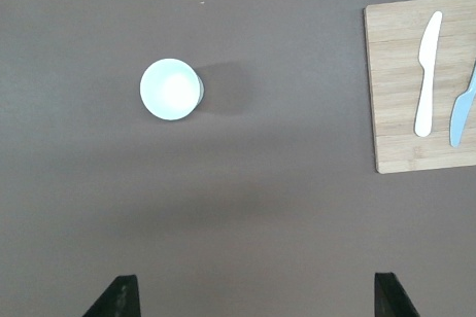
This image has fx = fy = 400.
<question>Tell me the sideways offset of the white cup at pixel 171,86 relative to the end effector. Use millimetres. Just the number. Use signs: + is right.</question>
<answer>-130</answer>
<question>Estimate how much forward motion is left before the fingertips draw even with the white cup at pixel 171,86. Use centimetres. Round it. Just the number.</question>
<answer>37</answer>
